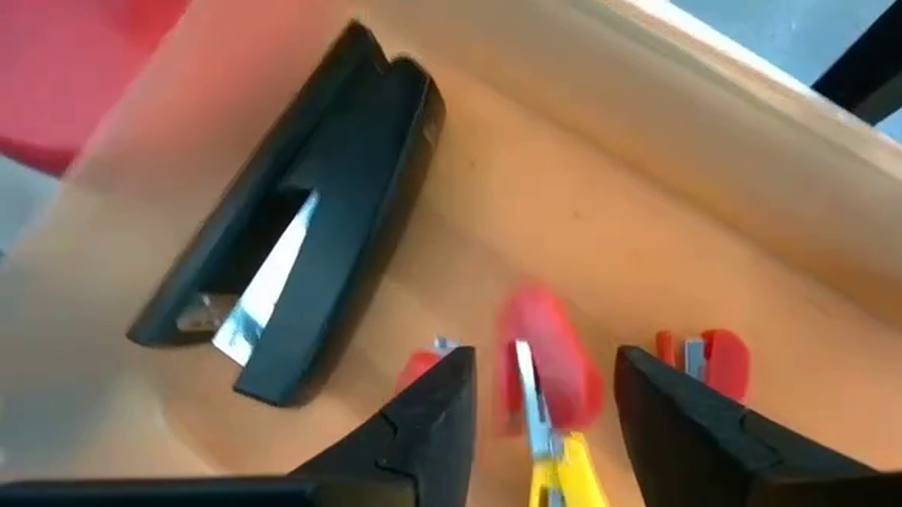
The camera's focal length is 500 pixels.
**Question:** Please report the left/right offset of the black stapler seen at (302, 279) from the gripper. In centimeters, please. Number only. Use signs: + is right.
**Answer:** -7.1

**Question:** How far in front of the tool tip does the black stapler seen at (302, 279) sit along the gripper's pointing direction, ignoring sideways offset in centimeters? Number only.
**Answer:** 4.5

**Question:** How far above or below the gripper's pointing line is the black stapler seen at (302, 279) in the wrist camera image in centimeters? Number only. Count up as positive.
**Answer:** 0.3

